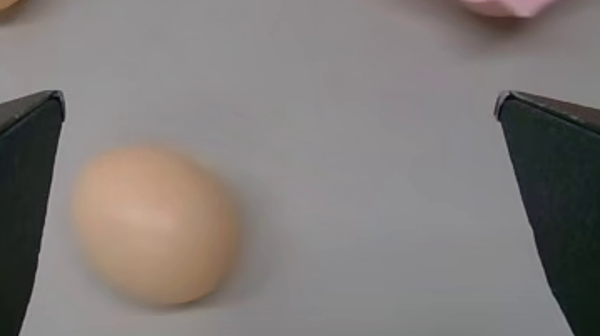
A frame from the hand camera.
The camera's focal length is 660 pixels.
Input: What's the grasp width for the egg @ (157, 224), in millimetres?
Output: ~43 mm
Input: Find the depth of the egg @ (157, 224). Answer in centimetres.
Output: ~15.8 cm
